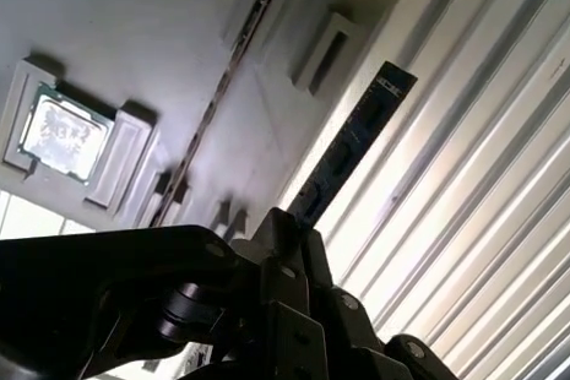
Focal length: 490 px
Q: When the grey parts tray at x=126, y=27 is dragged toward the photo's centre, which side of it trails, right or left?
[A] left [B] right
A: [A]
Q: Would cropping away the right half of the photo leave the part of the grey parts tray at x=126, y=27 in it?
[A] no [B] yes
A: [B]
